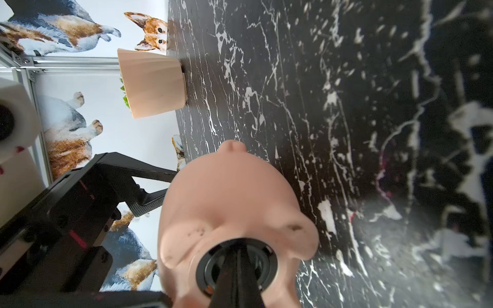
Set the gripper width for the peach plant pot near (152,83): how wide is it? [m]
0.119 meters.

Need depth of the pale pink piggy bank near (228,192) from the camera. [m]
0.083 meters.

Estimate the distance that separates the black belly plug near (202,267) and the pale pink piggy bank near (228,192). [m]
0.036 meters.

